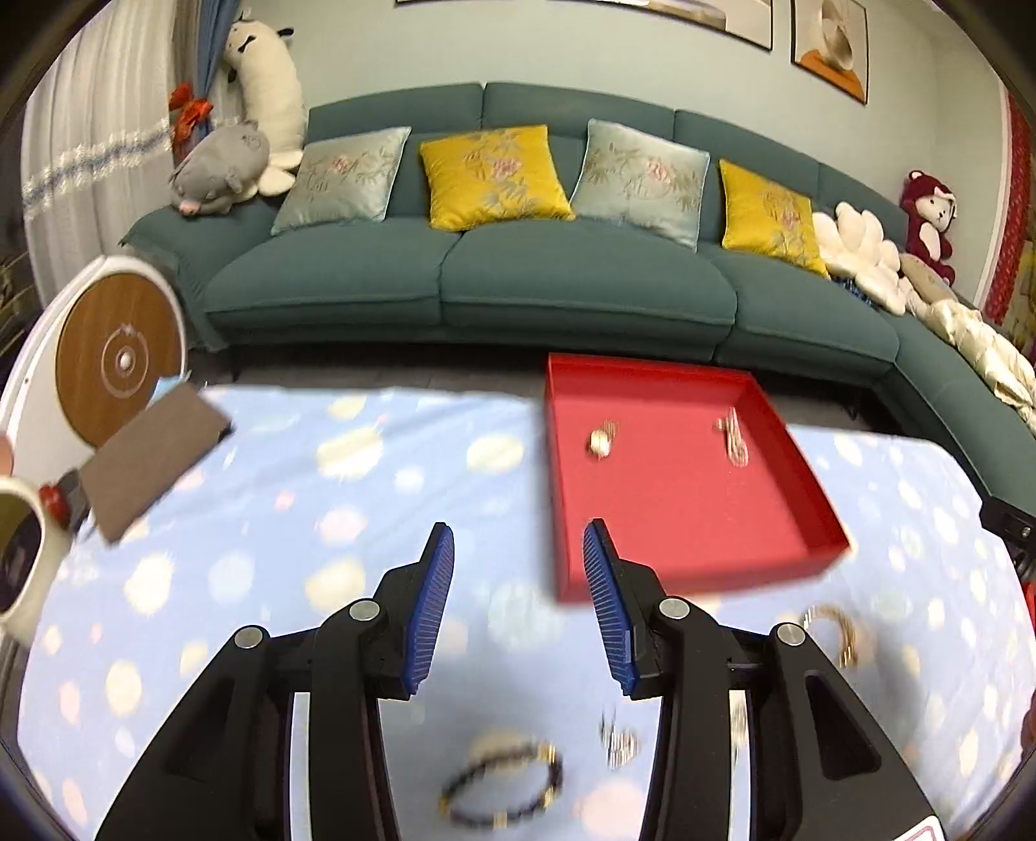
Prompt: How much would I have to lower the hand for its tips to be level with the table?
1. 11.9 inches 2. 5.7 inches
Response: 2

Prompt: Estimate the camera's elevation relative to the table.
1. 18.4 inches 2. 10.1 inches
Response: 2

